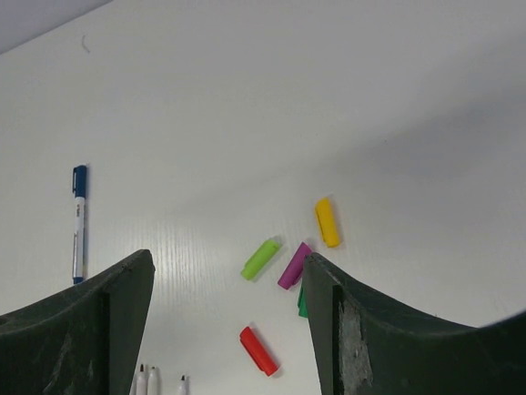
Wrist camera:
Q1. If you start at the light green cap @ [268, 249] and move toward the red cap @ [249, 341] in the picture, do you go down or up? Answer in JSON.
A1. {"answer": "down"}

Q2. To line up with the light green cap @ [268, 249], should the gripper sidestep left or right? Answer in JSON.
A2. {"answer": "right"}

